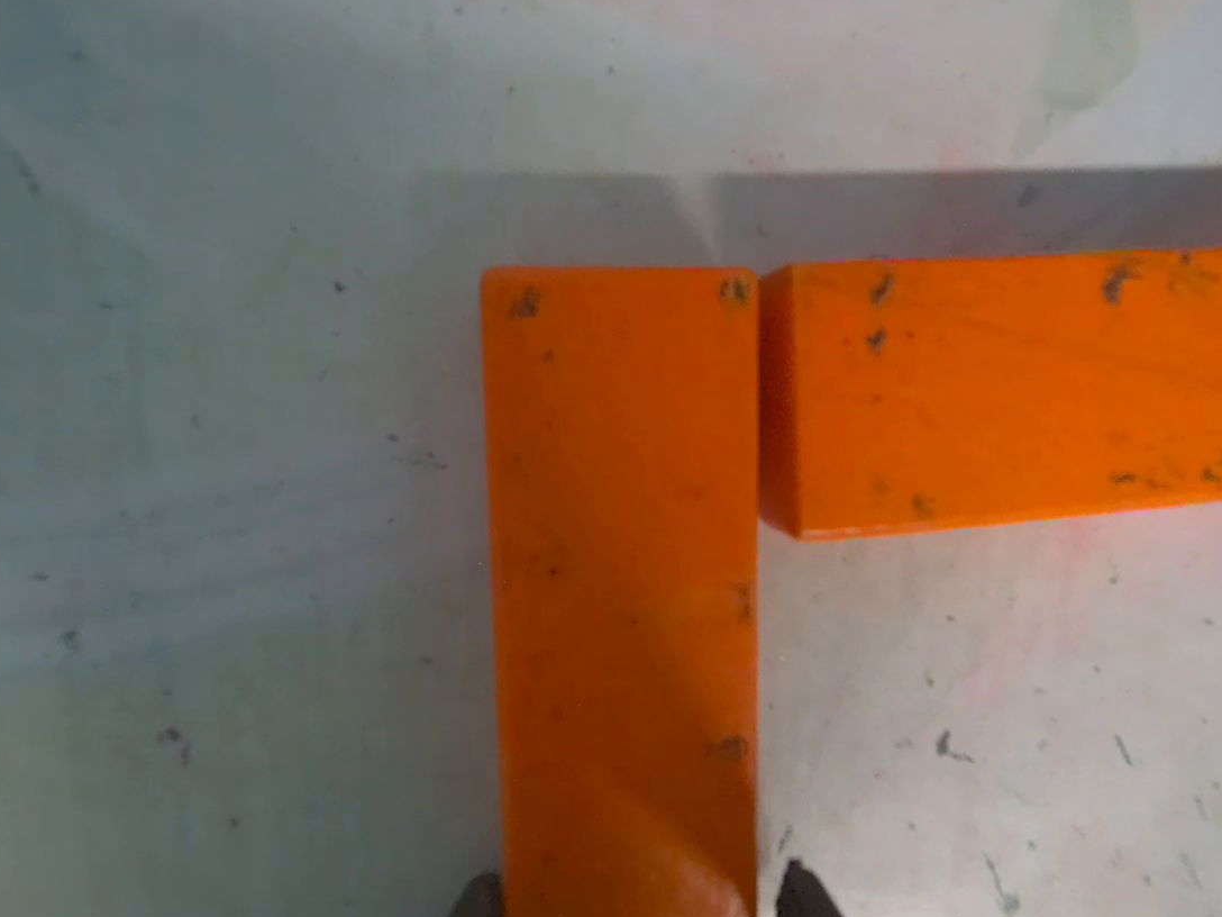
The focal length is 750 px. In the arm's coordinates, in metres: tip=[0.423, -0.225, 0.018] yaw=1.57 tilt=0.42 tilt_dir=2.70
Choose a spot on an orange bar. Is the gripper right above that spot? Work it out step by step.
Orange bar: at (662, 734)
Spot straight below the gripper: (642, 886)
Offset right in the image ≈ -0.001 m
Offset up in the image ≈ 0.025 m
Image right, in the arm's axes = (cos(yaw), sin(yaw)) = (cos(1.57), sin(1.57)) = (0.001, 1.000)
Image up, in the arm's axes = (-sin(yaw), cos(yaw)) = (-1.000, 0.001)
Move = offset right × image right + offset up × image up = -0.001 × (0.001, 1.000) + 0.025 × (-1.000, 0.001) = (-0.025, -0.001) m
New position = tip + move = (0.423, -0.225) + (-0.025, -0.001) = (0.398, -0.226) m
Distance to move = √((-0.025)² + (-0.001)²) = 0.025 m
Lined up (within 0.02 m)? 0.025 ≥ 0.02, so no
